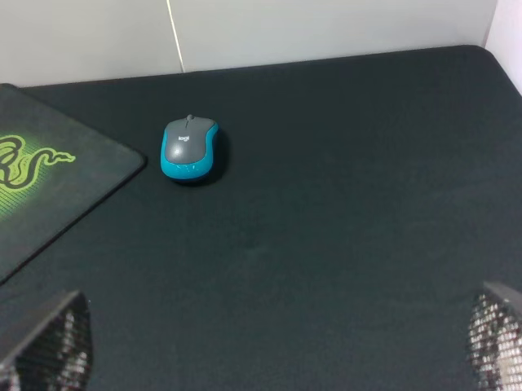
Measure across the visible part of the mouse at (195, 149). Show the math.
Actual size: about 5.5 cm
Edges: (161, 144), (214, 152)
Size in the image = sqrt((214 - 161)^2 + (152 - 144)^2) = 54 px
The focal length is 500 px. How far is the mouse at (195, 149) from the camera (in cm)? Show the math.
Distance = focal length * actual size / size in the image = 500 * 5.5 / 54 = 50.9 cm
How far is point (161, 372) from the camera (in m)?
0.372
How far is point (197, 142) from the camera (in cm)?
49.9
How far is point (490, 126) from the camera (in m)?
0.532
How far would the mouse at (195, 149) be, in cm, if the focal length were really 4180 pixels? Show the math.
Distance = focal length * actual size / size in the image = 4180 * 5.5 / 54 = 425.7 cm
